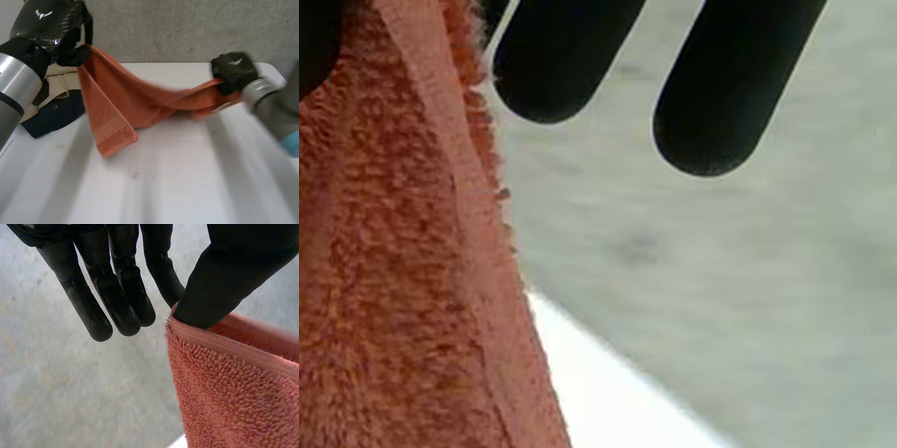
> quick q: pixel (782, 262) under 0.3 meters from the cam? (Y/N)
N
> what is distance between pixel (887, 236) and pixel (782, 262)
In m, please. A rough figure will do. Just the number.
0.06
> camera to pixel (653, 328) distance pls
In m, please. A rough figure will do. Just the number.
0.65
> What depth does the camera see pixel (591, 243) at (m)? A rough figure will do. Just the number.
0.65
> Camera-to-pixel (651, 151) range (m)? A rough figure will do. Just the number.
0.63
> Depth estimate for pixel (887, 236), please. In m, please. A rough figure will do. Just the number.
0.60
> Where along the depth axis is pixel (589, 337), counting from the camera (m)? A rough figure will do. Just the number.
0.66
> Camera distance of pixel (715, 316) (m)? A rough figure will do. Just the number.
0.64
